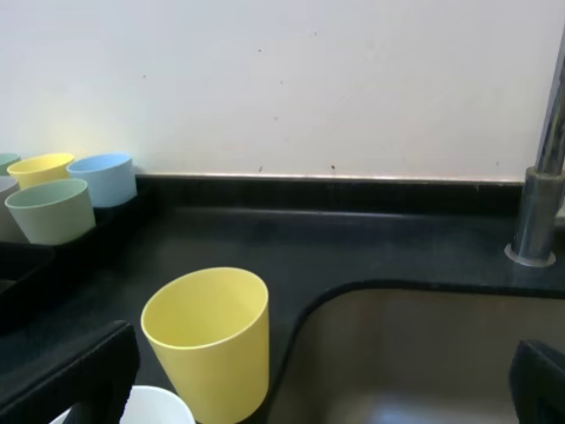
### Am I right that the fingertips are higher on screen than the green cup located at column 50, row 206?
no

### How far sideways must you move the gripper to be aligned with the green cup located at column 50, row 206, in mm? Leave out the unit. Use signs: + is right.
-293

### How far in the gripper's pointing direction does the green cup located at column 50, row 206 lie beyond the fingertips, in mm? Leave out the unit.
279

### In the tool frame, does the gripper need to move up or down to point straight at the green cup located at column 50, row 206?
down

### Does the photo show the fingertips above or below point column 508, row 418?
above

